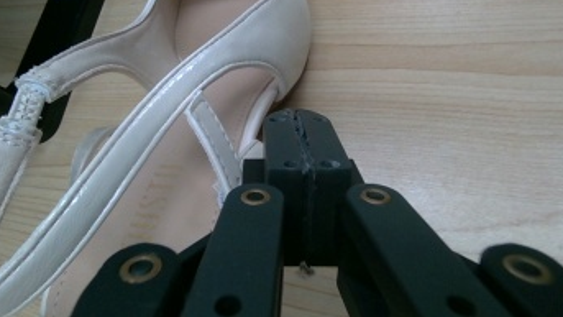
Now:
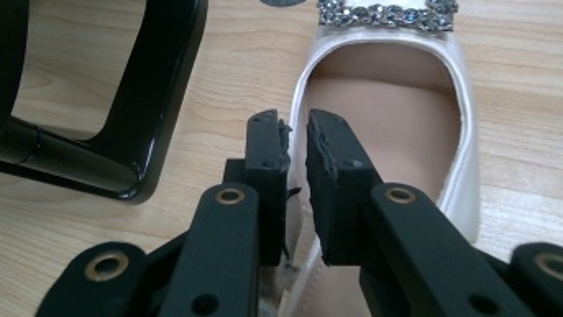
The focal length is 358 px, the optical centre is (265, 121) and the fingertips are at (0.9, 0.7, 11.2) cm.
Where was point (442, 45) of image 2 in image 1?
out of view
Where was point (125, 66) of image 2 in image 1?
[33, 33]
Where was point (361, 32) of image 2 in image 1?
out of view
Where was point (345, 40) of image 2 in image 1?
out of view
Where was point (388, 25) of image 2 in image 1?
out of view
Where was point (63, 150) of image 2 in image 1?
out of view
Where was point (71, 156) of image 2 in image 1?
out of view
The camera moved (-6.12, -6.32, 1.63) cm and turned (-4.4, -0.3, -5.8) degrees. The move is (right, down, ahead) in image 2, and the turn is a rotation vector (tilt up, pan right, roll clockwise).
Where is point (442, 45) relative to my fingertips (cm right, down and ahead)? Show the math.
In image 1: out of view, so can't triangulate
Depth by eye ≈ 14.1 cm
Right of the camera = (x - centre x) × depth / focal length = (442 - 265) × 14.1 / 358 = 7.0 cm
Down from the camera = (y - centre y) × depth / focal length = (45 - 121) × 14.1 / 358 = -3.0 cm
Offset = (right, down, depth) - fingertips = (7.0, -3.0, 14.1) - (0.9, 0.7, 11.2) = (6.1, -3.7, 2.9) cm
Would closing now pinch that exact spot? no
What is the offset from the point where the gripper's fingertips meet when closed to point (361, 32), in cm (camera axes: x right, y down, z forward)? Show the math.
In image 1: out of view, so can't triangulate
Depth by eye ≈ 14.8 cm
Right of the camera = (x - centre x) × depth / focal length = (361 - 265) × 14.8 / 358 = 4.0 cm
Down from the camera = (y - centre y) × depth / focal length = (32 - 121) × 14.8 / 358 = -3.7 cm
Offset = (right, down, depth) - fingertips = (4.0, -3.7, 14.8) - (0.9, 0.7, 11.2) = (3.1, -4.4, 3.6) cm
Would closing now pinch that exact spot? no
